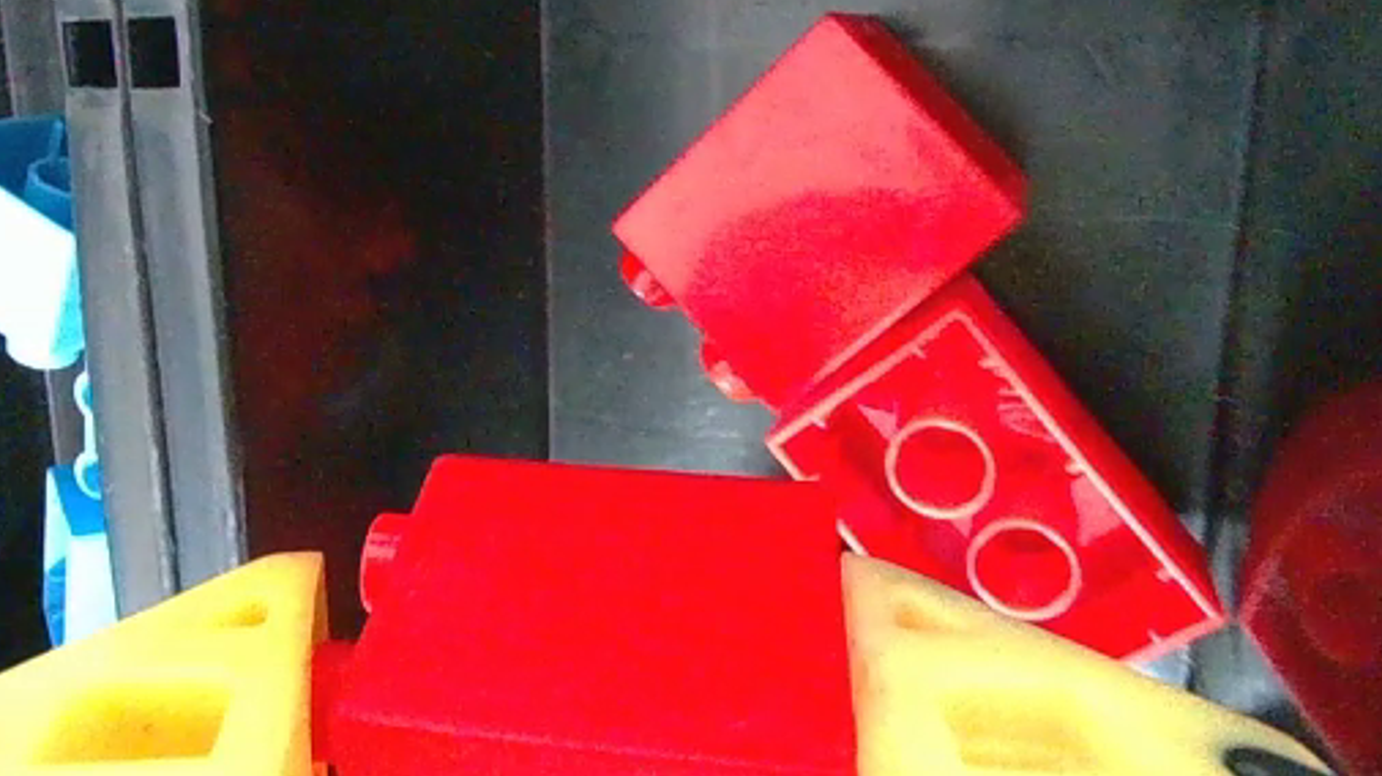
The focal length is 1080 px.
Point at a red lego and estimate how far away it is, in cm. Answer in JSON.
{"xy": [588, 665], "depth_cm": 7.4}
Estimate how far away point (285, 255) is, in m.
0.117
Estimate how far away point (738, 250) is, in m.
0.130
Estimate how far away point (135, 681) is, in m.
0.071
